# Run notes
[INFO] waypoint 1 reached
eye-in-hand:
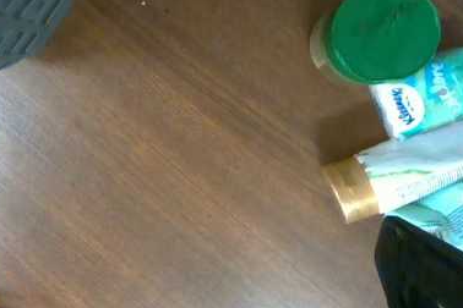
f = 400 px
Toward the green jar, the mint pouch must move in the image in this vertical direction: up.
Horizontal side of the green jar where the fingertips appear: left
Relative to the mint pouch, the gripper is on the left.
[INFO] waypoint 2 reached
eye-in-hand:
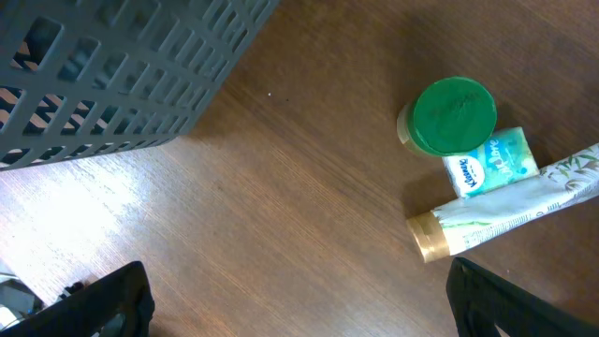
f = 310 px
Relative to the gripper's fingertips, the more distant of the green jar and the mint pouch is the mint pouch.
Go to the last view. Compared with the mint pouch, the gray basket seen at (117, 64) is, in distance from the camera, closer.
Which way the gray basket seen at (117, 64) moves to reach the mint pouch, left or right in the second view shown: right.
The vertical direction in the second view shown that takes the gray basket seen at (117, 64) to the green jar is down.
